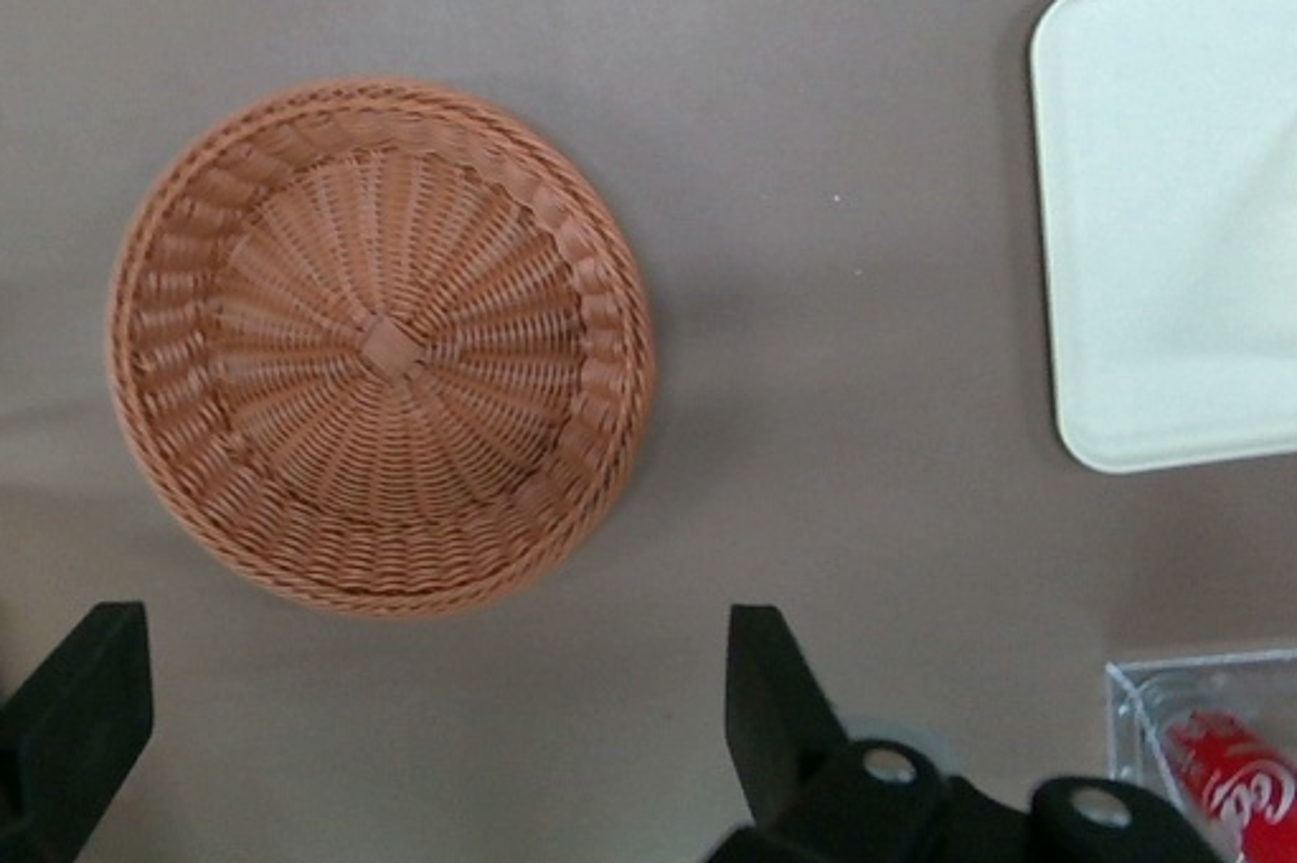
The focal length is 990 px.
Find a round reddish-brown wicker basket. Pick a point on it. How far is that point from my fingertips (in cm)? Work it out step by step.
Where the fingertips would meet: pixel (446, 620), depth ~ 16.3 cm
Round reddish-brown wicker basket: pixel (387, 341), depth ~ 55.8 cm
Forward = object depth - fingertip depth = 55.8 - 16.3 = 39.5 cm
Right of the fingertips ~ -6.3 cm
Down from the fingertips ~ -3.2 cm
Straight-line distance = sqrt(forward**2 + right**2 + down**2) = sqrt(39.5**2 + (-6.3)**2 + (-3.2)**2) = 40.1 cm
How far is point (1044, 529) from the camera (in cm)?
56.4
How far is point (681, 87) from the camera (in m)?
0.532
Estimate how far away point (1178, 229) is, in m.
0.524
